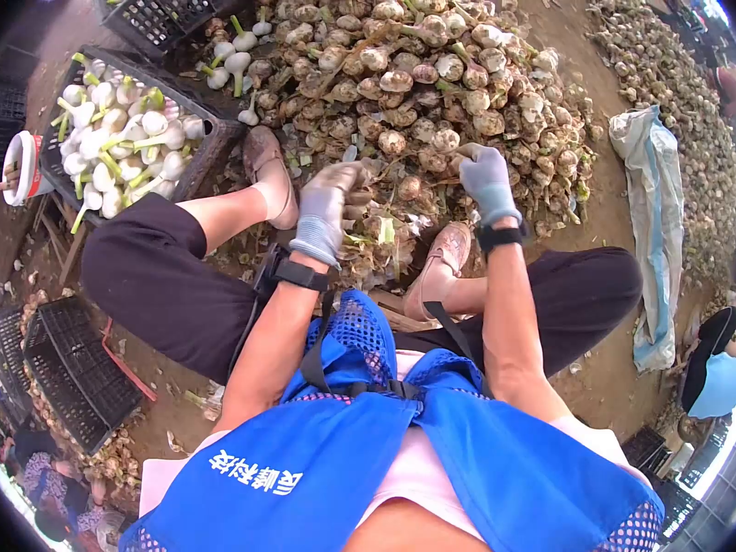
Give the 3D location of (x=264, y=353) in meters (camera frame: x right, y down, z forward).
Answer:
(-0.115, 0.086, 0.293)

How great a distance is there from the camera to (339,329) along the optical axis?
297 mm

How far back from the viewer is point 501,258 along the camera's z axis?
12.73 inches

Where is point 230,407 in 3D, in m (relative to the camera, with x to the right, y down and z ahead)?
(-0.152, 0.146, 0.266)

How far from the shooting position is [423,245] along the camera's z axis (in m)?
0.624

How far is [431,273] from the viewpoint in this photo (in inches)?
21.46

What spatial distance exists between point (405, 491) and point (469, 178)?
34.5 cm

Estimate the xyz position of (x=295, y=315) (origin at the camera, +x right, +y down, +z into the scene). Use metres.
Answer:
(-0.081, 0.045, 0.313)

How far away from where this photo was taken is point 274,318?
0.304m

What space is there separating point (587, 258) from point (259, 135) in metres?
0.648

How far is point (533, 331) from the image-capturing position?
297mm

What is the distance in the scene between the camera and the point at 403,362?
1.024 feet

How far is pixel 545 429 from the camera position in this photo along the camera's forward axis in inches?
6.72

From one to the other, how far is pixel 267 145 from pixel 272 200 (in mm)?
128

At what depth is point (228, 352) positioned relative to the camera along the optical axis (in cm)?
30.6
